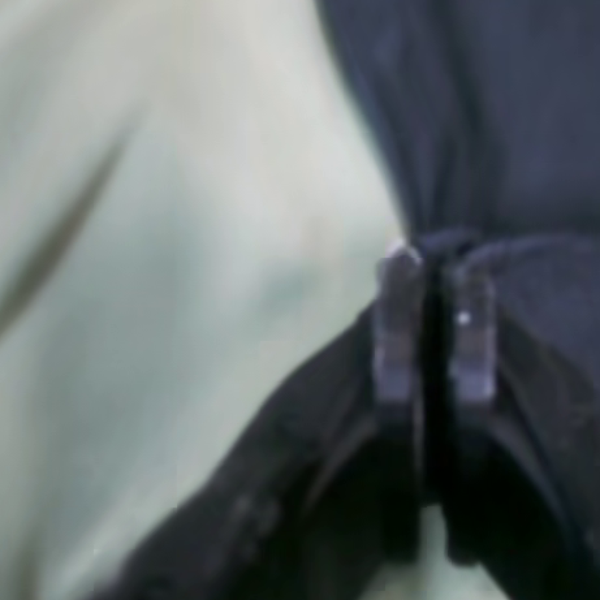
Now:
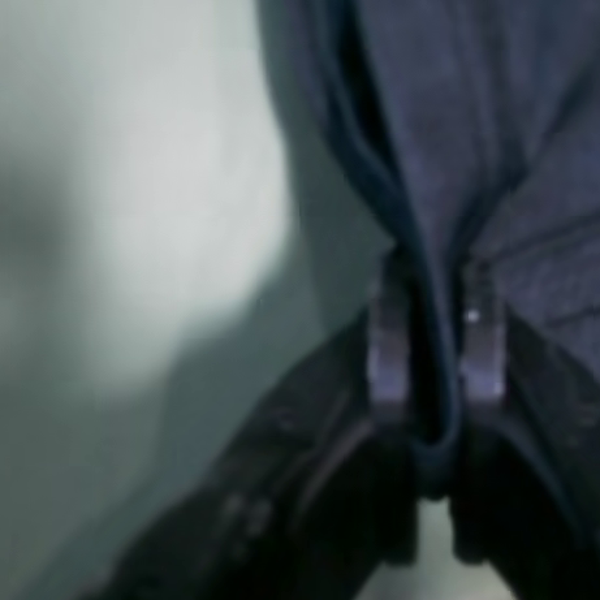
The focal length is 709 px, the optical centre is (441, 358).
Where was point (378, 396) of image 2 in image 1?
on the gripper
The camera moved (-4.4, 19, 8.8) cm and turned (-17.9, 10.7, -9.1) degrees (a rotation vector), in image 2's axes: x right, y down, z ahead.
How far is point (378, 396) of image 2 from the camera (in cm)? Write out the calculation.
Same point in image 1: it moves with the camera, so can't triangulate
Depth ≈ 8.9 cm
